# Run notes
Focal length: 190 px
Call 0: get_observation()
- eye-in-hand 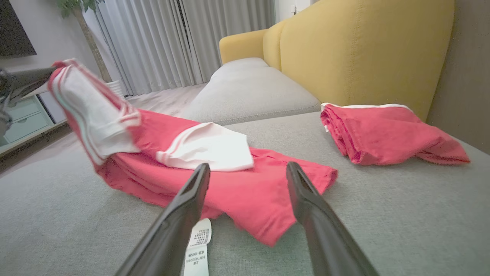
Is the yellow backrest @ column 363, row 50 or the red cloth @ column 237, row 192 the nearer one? the red cloth
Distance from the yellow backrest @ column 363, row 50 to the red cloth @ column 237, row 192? 54.6 centimetres
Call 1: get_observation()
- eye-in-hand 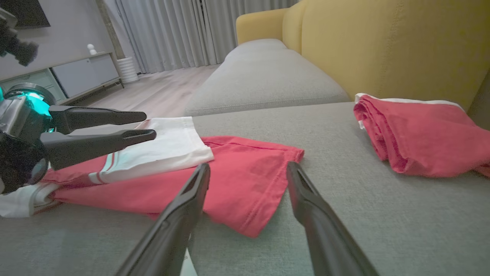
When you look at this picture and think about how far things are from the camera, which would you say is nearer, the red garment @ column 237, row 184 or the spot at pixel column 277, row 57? the red garment @ column 237, row 184
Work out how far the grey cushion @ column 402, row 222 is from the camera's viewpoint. 16.4 centimetres
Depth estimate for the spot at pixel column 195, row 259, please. 15.9 centimetres
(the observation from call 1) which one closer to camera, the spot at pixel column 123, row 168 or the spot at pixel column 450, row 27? the spot at pixel column 123, row 168
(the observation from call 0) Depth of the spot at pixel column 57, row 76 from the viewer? 24.9 centimetres
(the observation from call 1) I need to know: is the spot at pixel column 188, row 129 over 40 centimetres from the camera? nope
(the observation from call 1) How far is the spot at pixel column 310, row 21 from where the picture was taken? 111.6 centimetres
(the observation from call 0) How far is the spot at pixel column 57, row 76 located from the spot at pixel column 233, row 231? 31.6 centimetres
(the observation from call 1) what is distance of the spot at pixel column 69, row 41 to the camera 220.6 centimetres
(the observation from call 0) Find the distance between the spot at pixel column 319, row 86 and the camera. 71.6 centimetres
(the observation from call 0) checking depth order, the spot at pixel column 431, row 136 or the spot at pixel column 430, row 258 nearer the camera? the spot at pixel column 430, row 258
